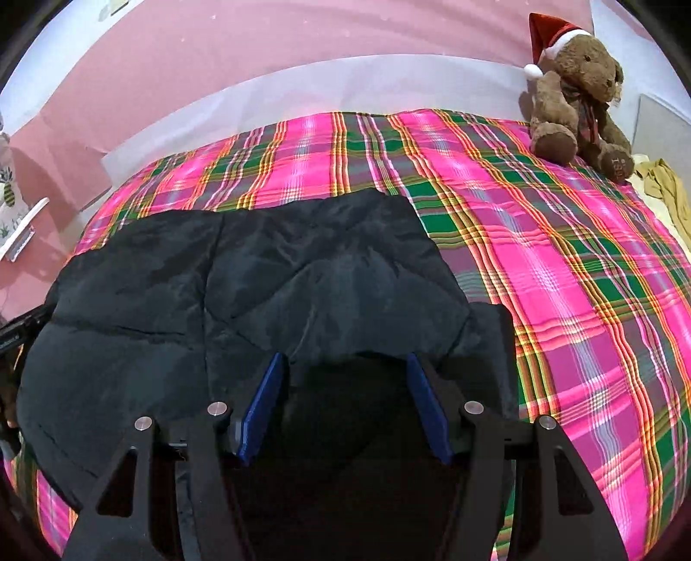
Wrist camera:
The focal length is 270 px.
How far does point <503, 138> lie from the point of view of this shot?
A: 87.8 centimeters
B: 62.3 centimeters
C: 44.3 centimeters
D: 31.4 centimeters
C
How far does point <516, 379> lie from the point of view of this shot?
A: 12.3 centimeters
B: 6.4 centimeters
A
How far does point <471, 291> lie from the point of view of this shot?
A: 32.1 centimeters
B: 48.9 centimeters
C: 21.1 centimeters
C
